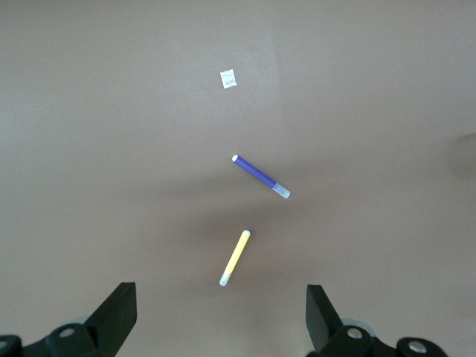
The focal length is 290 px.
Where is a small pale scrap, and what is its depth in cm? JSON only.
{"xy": [227, 79], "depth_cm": 52.5}
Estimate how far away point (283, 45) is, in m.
0.512
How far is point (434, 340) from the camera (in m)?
0.656
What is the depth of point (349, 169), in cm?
56.4
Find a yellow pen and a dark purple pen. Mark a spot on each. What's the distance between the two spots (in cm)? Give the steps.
Yellow pen: pixel (235, 257), depth: about 59.2 cm
Dark purple pen: pixel (260, 175), depth: about 55.9 cm
Difference in the image plane: about 17.4 cm
Depth difference = 59.2 - 55.9 = 3.3 cm
Straight-line distance = sqrt(difference in the image plane^2 + depth difference^2) = sqrt(17.4^2 + 3.3^2) = 17.7 cm
